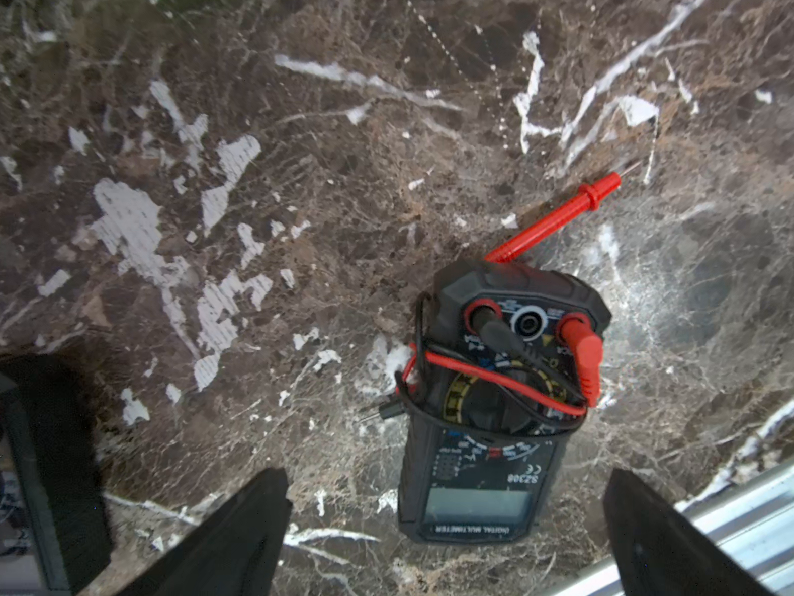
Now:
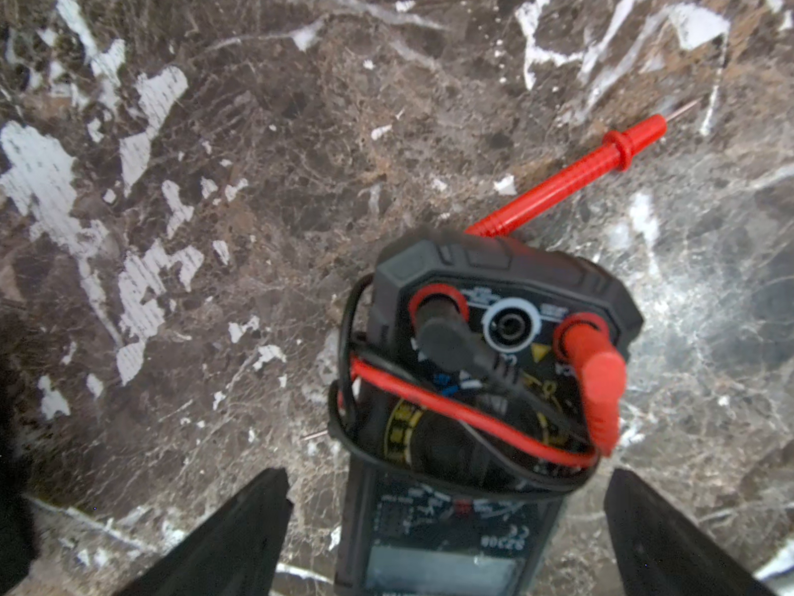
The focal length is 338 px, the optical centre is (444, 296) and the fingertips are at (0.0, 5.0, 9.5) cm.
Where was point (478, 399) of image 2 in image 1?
[508, 373]
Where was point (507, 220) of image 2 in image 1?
[514, 248]
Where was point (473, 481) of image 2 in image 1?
[506, 430]
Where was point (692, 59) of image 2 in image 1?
[635, 133]
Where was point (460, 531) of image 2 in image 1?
[493, 472]
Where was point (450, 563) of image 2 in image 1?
[485, 497]
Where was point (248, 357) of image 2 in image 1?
[309, 360]
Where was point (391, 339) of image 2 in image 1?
[452, 337]
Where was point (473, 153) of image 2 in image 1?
[485, 198]
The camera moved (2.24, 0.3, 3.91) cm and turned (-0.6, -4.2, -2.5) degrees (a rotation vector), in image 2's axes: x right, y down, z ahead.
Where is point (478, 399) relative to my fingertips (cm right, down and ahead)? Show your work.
In image 1: (508, 373)
Lens distortion: small
Without the rotation = (508, 373) rotated by (0.6, 4.2, 2.5) degrees = (530, 374)
Disparity in x = 530 - 478 = 52 px
Pixels from centre = 530 - 444 = 86 px
Depth = (focal length · move right - pixels from centre · move ahead) / disparity = (338 · 2.24 - 86 · 3.91) / 52 = (757.12 - 336.26) / 52 = 420.86 / 52 = 8.1 cm
Right of the camera ≈ 0.8 cm
Down from the camera ≈ 2.3 cm
Offset = (right, down, depth) - fingertips = (0.8, 2.3, 8.1) - (0.0, 5.0, 9.5) = (0.8, -2.7, -1.4) cm
If I closed now, would that point be between the fingertips? no
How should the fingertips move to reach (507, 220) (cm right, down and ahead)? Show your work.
In image 1: (514, 248)
Lens distortion: small
Without the rotation = (514, 248) rotated by (0.6, 4.2, 2.5) degrees = (543, 247)
Disparity in x = 543 - 507 = 36 px
Pixels from centre = 543 - 444 = 99 px
Depth = (focal length · move right - pixels from centre · move ahead) / disparity = (338 · 2.24 - 99 · 3.91) / 36 = (757.12 - 387.09) / 36 = 370.03 / 36 = 10.3 cm
Right of the camera = (x - centre x) · depth / focal length = (507 - 444) · 10.3 / 338 = 1.9 cm
Down from the camera = (y - centre y) · depth / focal length = (220 - 296) · 10.3 / 338 = -2.3 cm
Offset = (right, down, depth) - fingertips = (1.9, -2.3, 10.3) - (0.0, 5.0, 9.5) = (1.9, -7.3, 0.8) cm
If I closed now, would that point be between the fingertips? no
